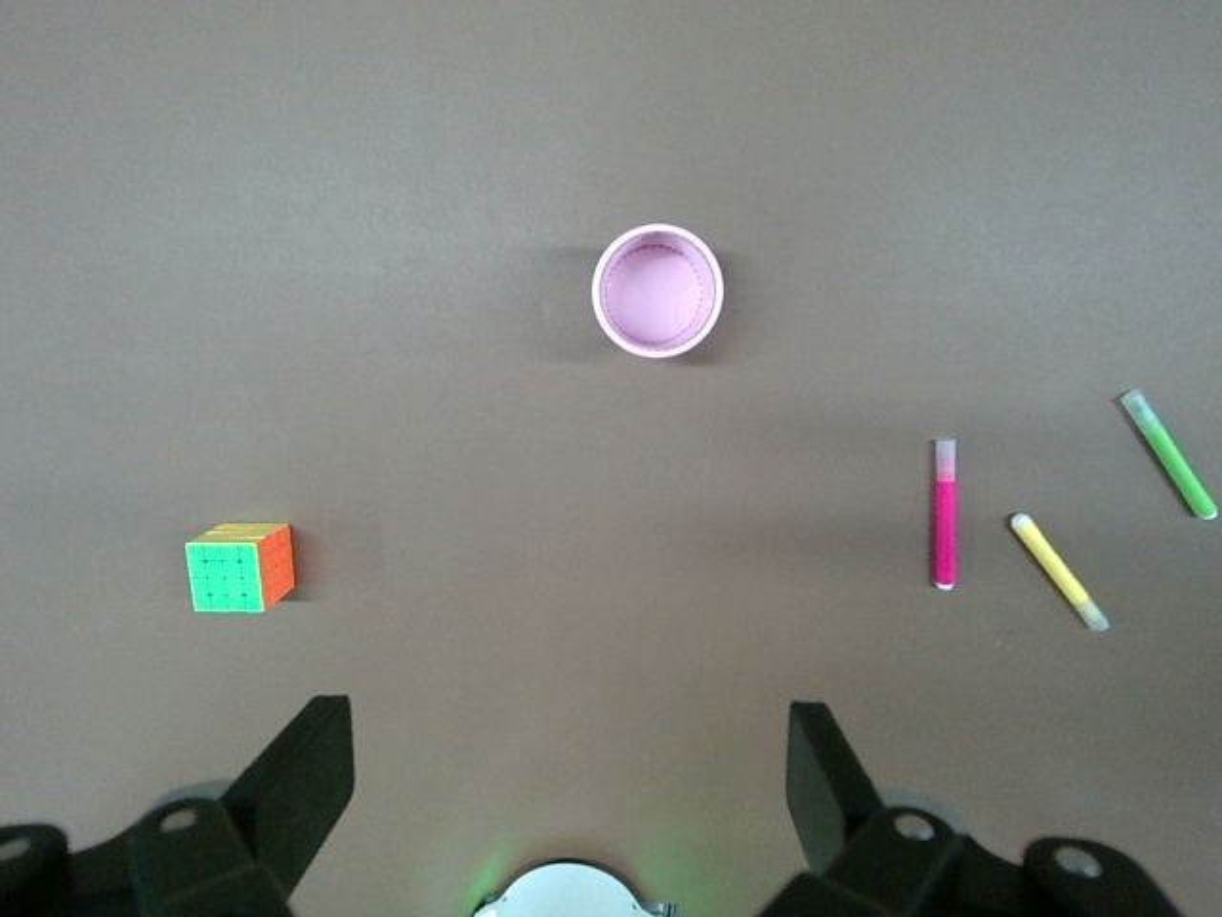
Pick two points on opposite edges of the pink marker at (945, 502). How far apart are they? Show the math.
Physical size ≈ 13.0 cm
Edge pixels: (945, 440), (945, 589)
Apparent size = 589 − 440 = 149 px
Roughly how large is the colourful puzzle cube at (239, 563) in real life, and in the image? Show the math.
Physical size ≈ 7.5 cm
Edge pixels: (239, 524), (239, 612)
Apparent size = 612 − 524 = 88 px
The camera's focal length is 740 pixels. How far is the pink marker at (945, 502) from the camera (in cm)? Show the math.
Distance from the camera = focal length × physical size ÷ apparent size = 740 × 13.0 ÷ 149 = 64.6 cm
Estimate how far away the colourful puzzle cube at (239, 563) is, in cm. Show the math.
Distance from the camera = focal length × physical size ÷ apparent size = 740 × 7.5 ÷ 88 = 63.1 cm
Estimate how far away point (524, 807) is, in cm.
70.4
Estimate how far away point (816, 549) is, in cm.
64.6
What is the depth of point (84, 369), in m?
0.626
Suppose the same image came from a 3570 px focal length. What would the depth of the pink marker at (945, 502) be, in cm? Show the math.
Distance from the camera = focal length × physical size ÷ apparent size = 3570 × 13.0 ÷ 149 = 311.5 cm
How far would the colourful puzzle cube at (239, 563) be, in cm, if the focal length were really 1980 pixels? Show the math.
Distance from the camera = focal length × physical size ÷ apparent size = 1980 × 7.5 ÷ 88 = 168.8 cm
